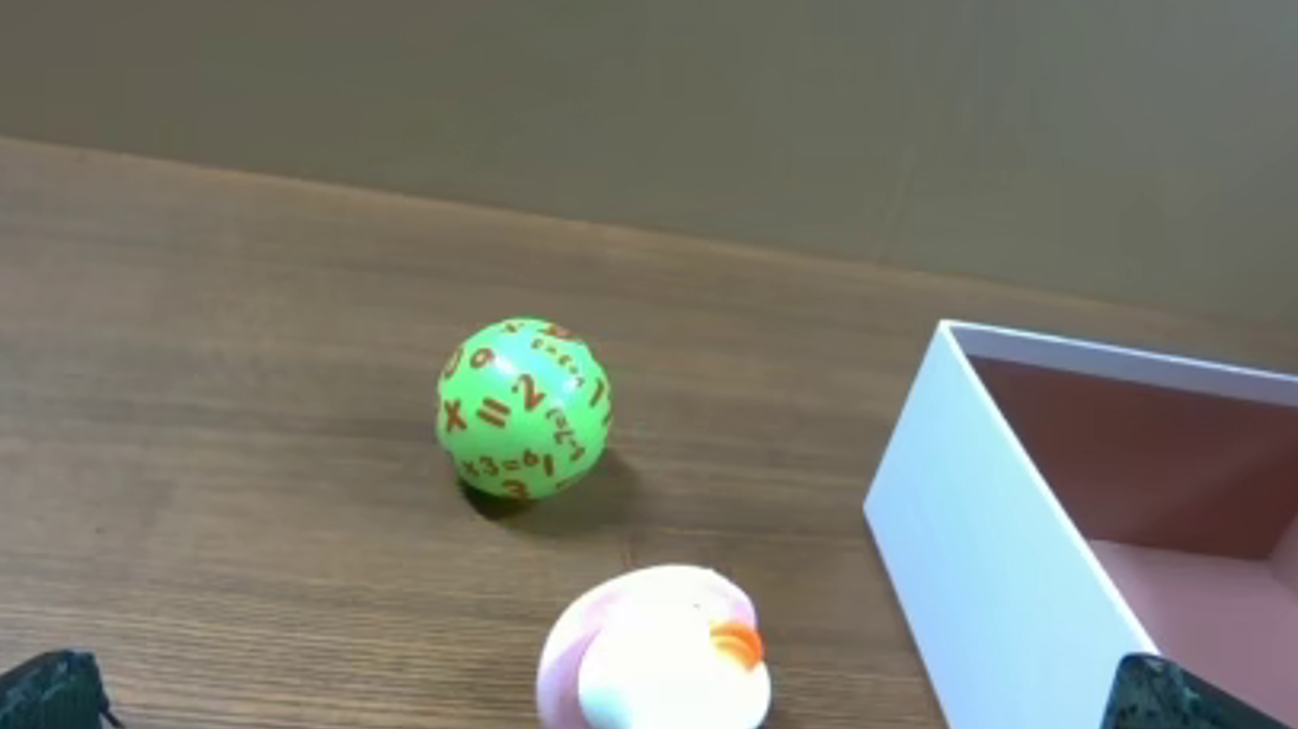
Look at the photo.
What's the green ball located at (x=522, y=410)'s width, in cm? 6.1 cm
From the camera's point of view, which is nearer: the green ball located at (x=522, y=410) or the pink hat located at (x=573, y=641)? the pink hat
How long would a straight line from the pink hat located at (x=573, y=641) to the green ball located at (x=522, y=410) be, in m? 0.091 m
